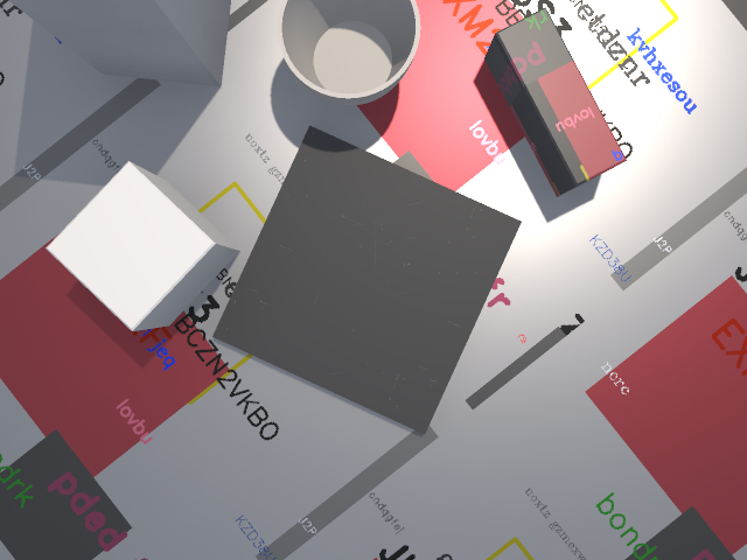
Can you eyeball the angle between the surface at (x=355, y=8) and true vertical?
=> 19 deg
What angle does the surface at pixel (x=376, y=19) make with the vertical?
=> 20 deg
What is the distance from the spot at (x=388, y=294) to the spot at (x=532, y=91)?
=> 103 millimeters
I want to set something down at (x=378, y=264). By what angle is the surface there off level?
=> 0 deg
